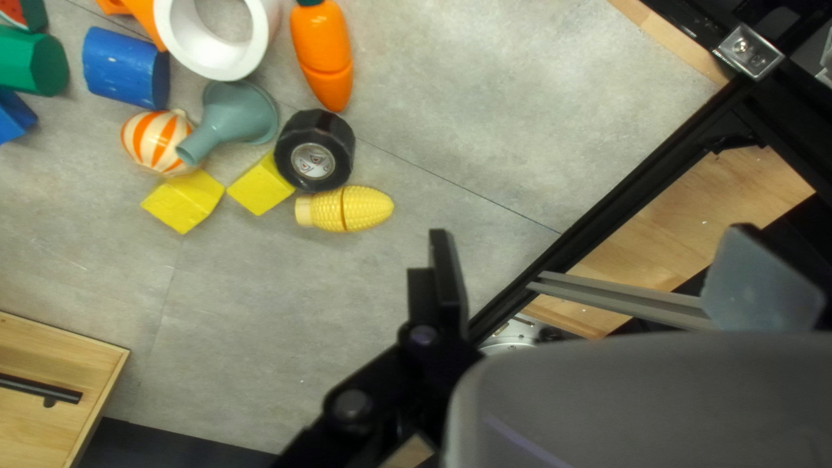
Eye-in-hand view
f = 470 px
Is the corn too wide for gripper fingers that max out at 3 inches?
no
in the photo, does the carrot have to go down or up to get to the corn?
down
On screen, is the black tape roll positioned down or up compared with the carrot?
down
